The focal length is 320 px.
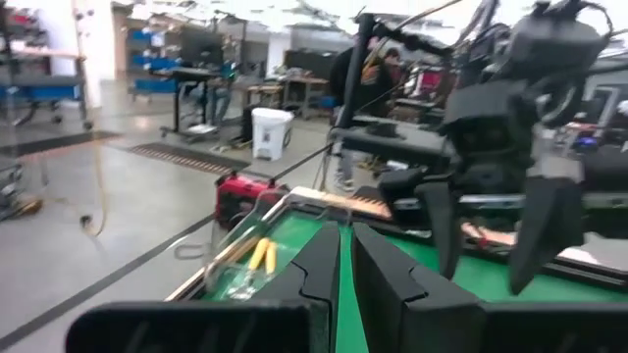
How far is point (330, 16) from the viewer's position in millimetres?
5246

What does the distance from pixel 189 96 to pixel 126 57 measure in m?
1.730

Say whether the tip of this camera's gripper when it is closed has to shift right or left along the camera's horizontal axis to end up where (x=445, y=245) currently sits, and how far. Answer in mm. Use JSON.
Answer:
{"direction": "right", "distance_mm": 81}

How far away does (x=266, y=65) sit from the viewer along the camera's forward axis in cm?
546.0

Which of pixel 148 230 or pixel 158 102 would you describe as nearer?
pixel 148 230

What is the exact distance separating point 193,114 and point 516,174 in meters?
5.076

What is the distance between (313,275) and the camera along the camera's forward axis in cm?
6.7

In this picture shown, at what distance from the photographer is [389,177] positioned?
282mm

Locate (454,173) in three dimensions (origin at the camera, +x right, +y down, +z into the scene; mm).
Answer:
(112, -5, 257)

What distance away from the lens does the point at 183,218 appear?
92.71 inches

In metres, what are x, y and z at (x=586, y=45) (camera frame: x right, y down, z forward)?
(0.197, -0.098, 0.230)

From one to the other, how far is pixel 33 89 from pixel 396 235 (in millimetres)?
4109

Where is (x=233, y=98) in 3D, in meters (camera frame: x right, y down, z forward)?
(-1.297, -1.253, 4.915)

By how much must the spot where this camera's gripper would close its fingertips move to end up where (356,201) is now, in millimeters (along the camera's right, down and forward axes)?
(98, 41, 754)

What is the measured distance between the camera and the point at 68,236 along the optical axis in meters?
1.947

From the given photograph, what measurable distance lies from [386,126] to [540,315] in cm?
119.6

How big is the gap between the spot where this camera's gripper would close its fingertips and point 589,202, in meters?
0.192

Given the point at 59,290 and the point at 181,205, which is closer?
the point at 59,290

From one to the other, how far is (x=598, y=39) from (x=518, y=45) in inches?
1.96

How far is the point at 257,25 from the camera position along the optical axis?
17.320 feet

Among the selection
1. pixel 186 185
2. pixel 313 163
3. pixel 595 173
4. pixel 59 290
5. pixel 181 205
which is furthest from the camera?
pixel 313 163

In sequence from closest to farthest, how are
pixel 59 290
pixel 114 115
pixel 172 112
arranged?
pixel 59 290
pixel 114 115
pixel 172 112

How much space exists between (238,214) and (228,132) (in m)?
2.686

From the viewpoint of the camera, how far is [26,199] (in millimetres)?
2231

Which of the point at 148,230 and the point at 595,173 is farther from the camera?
the point at 148,230

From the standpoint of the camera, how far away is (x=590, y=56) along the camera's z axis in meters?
0.232

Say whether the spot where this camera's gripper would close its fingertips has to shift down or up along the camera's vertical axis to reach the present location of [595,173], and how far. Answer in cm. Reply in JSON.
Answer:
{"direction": "up", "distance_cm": 2.3}
